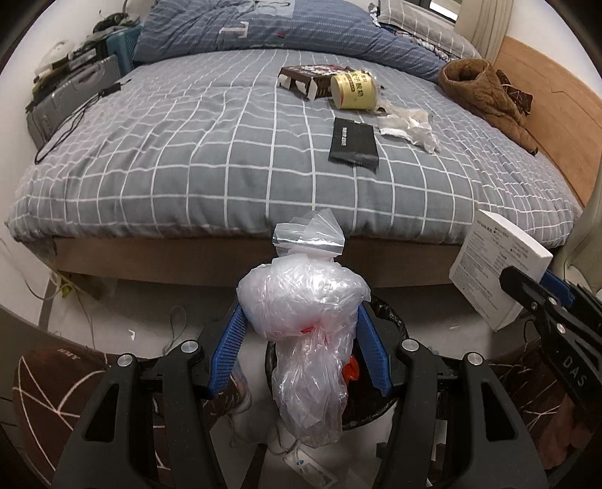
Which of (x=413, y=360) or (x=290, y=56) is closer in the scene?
(x=413, y=360)

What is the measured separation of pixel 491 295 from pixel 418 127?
0.26m

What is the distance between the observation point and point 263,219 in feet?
0.81

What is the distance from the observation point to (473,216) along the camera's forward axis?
26.9 cm

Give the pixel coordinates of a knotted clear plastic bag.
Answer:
(304, 323)

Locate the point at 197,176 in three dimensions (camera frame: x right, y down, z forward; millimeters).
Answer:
(-114, -79, 234)

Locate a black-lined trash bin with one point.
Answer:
(391, 315)

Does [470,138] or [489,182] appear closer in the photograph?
[489,182]

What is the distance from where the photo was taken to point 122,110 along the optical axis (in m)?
0.32

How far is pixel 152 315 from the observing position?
24.24 inches

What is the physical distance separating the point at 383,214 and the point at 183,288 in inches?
25.63

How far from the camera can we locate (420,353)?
0.221 feet

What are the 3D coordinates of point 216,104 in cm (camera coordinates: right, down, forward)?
(-14.1, -24.4, 32.3)

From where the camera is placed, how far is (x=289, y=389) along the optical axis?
0.09 meters

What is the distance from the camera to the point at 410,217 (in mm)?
258

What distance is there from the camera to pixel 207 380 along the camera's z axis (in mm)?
61

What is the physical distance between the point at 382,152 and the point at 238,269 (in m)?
0.28

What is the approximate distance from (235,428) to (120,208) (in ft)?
1.98
